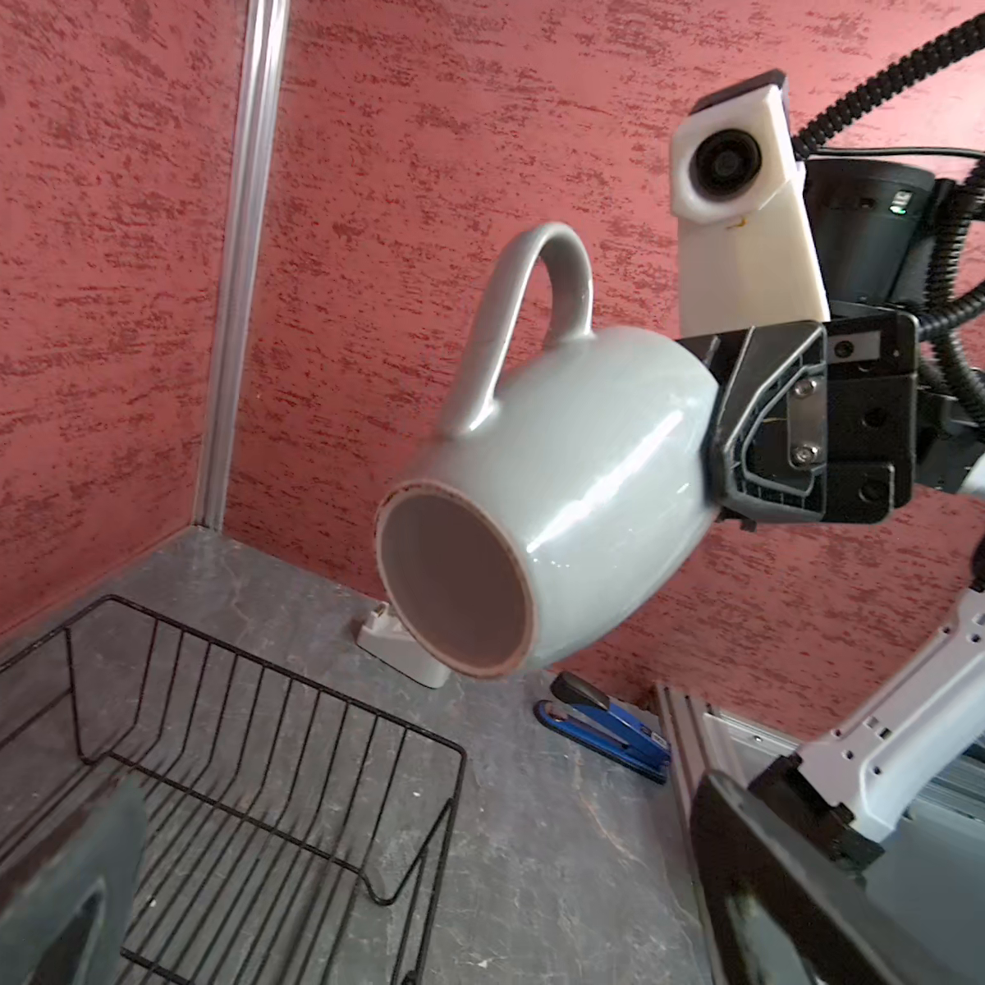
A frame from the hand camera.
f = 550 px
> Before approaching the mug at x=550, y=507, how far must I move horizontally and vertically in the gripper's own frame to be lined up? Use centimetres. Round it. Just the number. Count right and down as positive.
[3, -3]
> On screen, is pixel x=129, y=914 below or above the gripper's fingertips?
below
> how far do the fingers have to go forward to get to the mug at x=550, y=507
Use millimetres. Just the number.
47
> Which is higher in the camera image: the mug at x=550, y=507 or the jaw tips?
the mug at x=550, y=507
